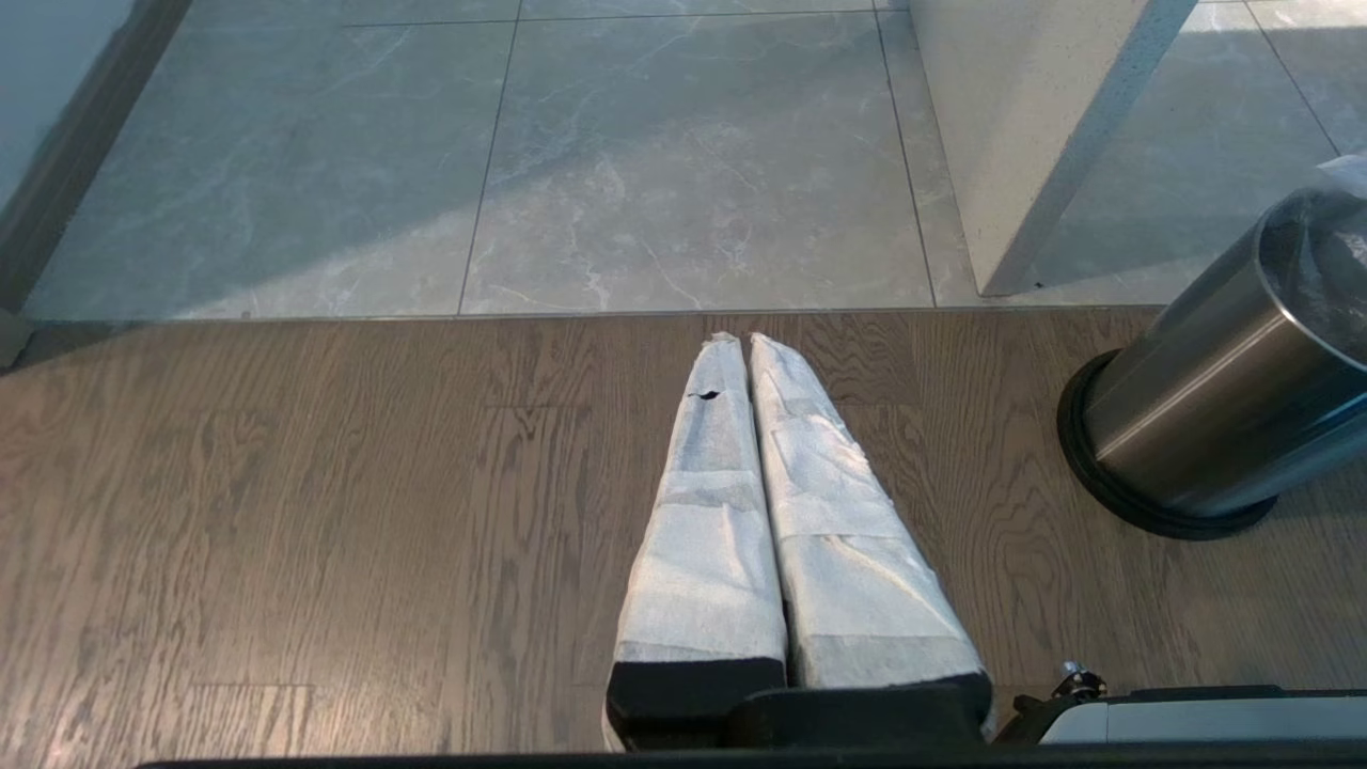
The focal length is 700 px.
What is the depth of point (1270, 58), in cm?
106.6
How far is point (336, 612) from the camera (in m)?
0.718
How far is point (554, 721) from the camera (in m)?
0.662
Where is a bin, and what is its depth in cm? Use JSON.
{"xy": [1206, 417], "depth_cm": 59.5}
